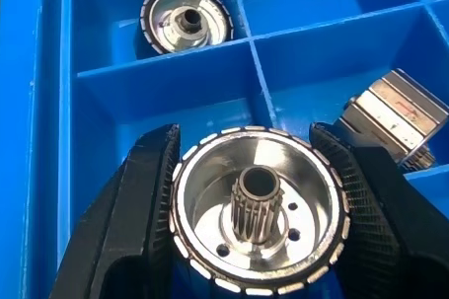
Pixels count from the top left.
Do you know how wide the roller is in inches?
approx. 1.4 inches
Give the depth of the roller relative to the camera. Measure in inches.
approx. 2.9 inches
